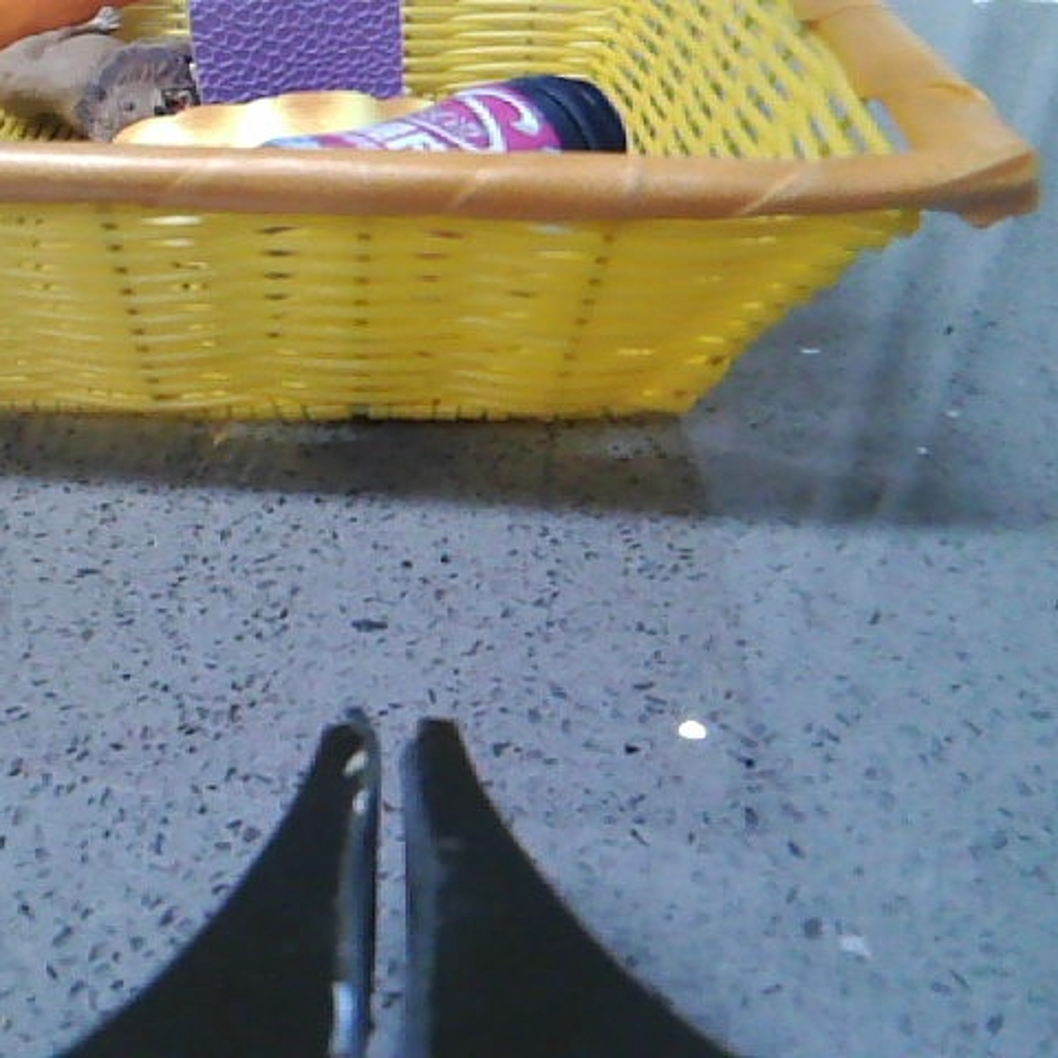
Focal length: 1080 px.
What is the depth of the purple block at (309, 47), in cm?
30.5
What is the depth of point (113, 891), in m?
0.152
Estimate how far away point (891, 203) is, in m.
0.157
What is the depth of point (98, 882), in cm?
15.3
